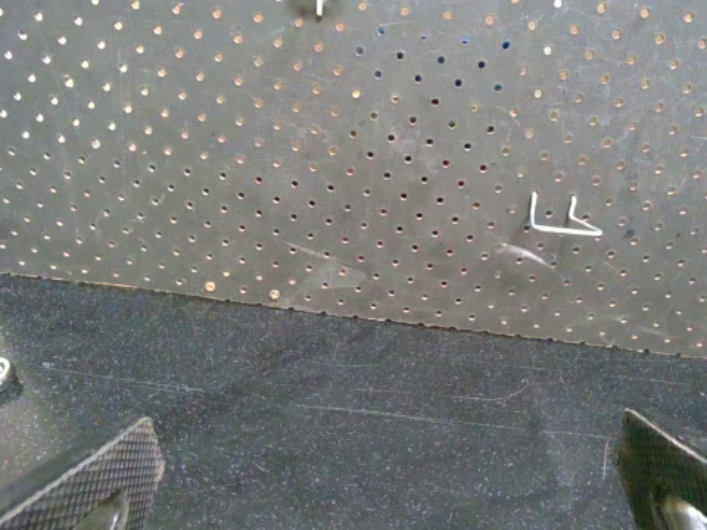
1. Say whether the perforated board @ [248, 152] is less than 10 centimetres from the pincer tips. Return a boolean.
False
